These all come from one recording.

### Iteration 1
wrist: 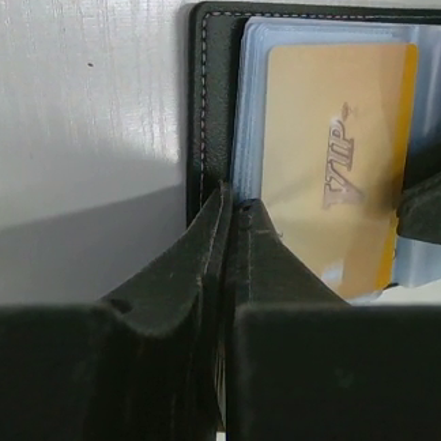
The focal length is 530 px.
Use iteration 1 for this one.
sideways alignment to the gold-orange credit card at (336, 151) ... Right: 0.03 m

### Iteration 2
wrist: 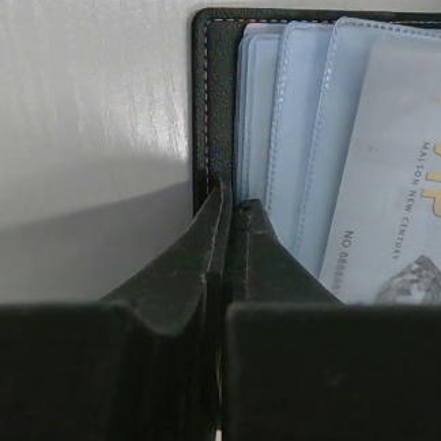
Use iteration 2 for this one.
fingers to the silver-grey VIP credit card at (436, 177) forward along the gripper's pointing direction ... 0.01 m

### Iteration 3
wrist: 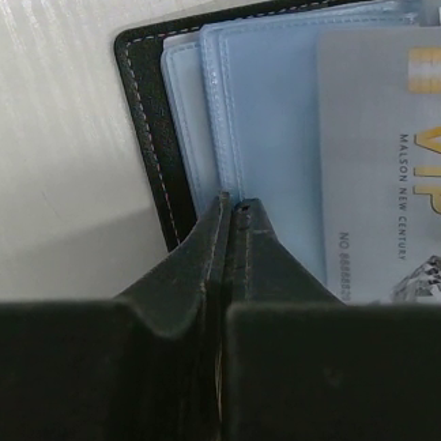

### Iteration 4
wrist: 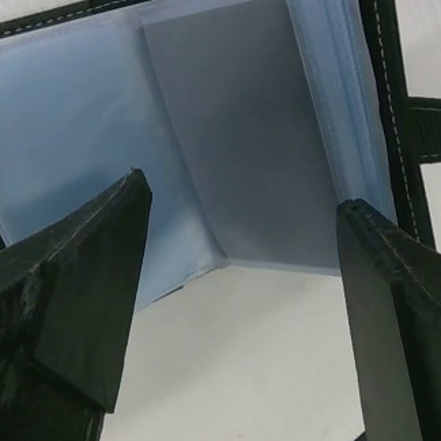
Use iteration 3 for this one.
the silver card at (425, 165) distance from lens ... 0.13 m
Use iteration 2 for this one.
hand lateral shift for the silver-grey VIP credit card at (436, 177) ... Right: 0.06 m
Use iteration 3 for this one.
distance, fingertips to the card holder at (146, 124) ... 0.04 m
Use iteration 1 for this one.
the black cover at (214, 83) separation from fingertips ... 0.04 m
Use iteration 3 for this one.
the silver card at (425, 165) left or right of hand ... Right
